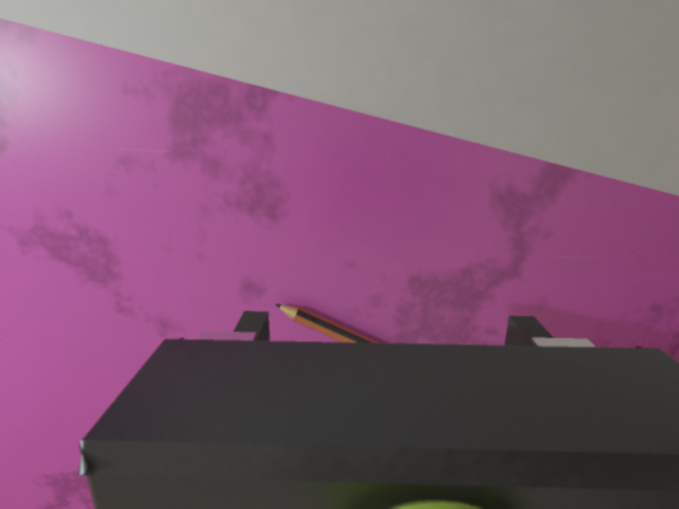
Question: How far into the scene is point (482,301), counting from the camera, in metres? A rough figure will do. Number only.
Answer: 0.26

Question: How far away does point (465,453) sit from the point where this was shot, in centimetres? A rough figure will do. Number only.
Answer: 8

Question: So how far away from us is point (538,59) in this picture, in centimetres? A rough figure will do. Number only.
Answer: 21

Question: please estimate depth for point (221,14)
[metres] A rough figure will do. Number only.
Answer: 0.21

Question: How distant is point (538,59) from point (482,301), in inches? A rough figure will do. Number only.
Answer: 6

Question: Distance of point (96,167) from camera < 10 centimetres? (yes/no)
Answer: no

